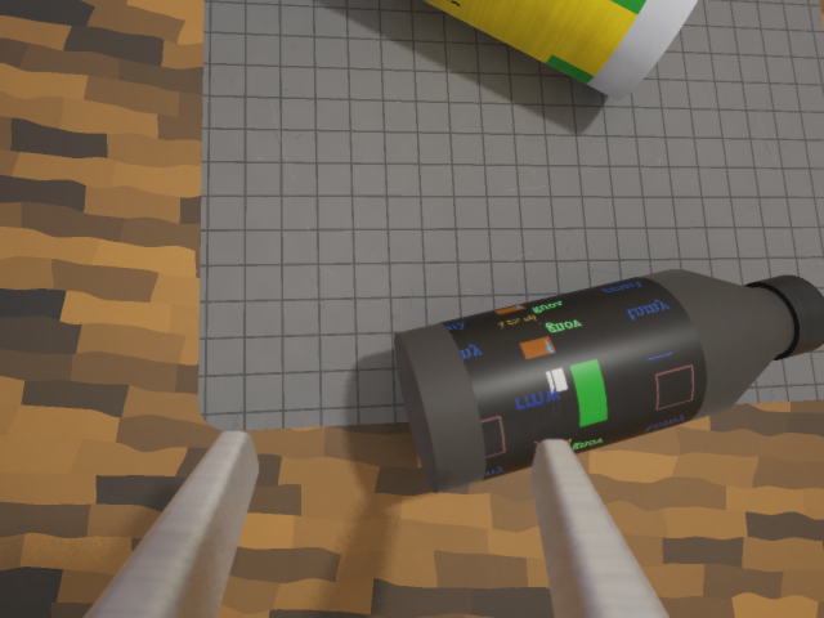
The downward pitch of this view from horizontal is 79°.
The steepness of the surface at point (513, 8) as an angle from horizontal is 80°.
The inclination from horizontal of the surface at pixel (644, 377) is 12°.
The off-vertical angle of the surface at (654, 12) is 46°.
